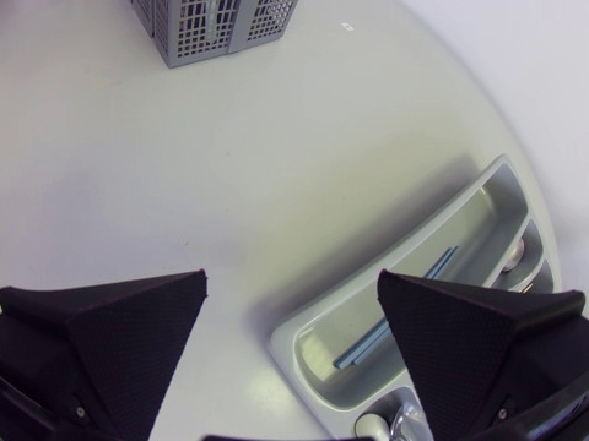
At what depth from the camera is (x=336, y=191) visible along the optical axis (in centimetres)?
24.5

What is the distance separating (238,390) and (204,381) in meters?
0.026

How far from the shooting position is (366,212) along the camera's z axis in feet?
0.816

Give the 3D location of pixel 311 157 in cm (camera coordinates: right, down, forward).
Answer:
(1.5, -5.7, 24.6)

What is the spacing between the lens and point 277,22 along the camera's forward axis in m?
0.247

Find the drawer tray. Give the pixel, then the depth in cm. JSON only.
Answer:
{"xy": [491, 196], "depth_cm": 31.6}

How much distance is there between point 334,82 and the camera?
0.286 meters

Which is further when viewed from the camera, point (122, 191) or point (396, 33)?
point (396, 33)

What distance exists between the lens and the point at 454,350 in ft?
0.208

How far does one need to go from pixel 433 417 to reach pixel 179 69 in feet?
1.016

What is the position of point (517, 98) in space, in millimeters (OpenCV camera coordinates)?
(466, -247, 401)

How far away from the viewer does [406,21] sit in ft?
1.374

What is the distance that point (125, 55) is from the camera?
212 millimetres

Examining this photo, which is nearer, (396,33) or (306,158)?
(306,158)

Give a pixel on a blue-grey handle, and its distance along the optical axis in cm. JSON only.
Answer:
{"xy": [371, 341], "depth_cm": 20.9}

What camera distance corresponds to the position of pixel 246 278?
7.85 inches

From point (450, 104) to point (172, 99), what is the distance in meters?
0.395

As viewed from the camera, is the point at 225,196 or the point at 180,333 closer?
the point at 180,333

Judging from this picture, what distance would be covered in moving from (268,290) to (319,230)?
6.5 cm
